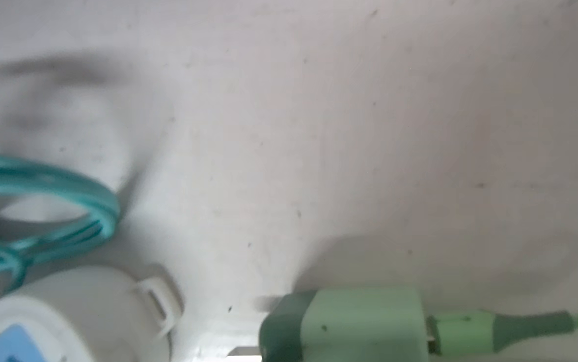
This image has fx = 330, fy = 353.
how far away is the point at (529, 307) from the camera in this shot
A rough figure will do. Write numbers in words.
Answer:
Nine centimetres
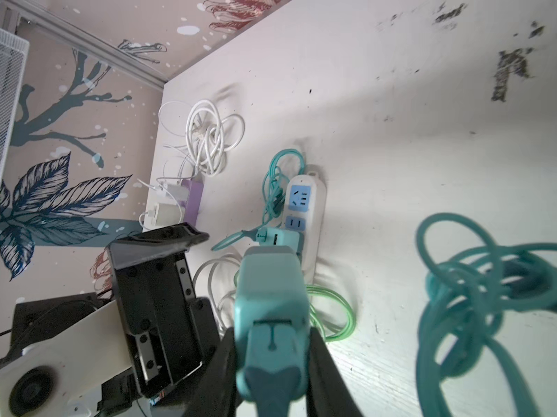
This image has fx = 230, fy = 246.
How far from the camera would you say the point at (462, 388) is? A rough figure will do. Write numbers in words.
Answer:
Twenty-two centimetres
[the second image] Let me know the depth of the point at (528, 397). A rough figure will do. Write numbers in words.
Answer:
Nineteen centimetres
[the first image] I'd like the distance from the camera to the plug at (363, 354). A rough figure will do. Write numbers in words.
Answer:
Eight centimetres
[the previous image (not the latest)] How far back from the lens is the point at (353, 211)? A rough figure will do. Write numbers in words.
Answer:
Ten centimetres
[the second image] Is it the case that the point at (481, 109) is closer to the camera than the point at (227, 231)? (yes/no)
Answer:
Yes
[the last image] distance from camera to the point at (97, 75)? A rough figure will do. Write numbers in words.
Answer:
Sixty-eight centimetres
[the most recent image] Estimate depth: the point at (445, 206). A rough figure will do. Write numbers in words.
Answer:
Twenty-four centimetres
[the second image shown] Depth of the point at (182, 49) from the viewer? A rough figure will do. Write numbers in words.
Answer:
Sixty-six centimetres
